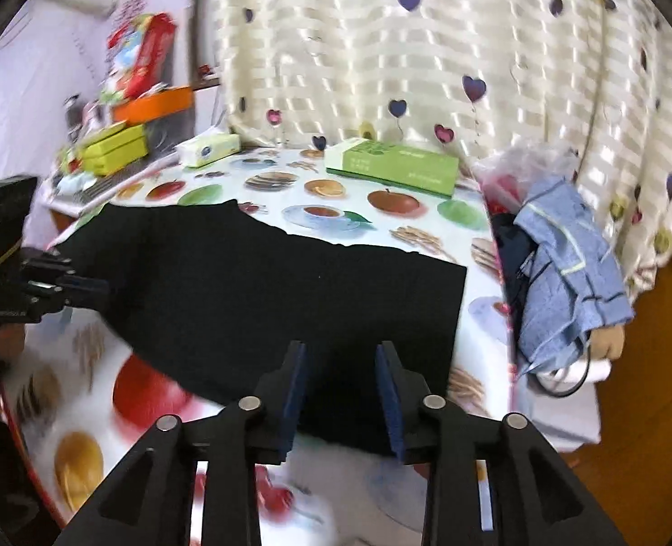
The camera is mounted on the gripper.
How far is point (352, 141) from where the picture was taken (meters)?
Approx. 0.538 meters
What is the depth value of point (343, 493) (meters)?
Approx. 0.125 meters
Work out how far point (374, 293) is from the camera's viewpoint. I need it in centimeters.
Approx. 23.8 centimeters
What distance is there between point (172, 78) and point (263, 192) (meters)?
Approx. 0.756 meters
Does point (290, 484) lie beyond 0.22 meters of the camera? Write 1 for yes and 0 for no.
0
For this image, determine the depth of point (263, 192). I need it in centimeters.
Approx. 43.3 centimeters
